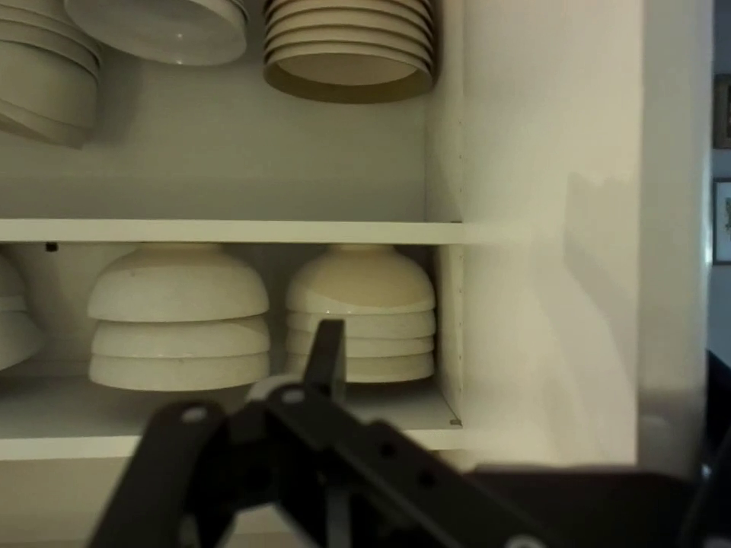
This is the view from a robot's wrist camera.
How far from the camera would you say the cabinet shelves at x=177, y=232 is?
Roughly 52.0 cm from the viewpoint.
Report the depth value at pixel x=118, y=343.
Close to 54.1 cm.
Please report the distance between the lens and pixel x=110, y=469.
Roughly 76.7 cm.
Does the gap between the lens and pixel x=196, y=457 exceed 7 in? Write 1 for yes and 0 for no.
0
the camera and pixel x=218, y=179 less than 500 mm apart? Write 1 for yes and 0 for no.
0
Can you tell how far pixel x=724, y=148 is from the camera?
About 277.2 cm from the camera.
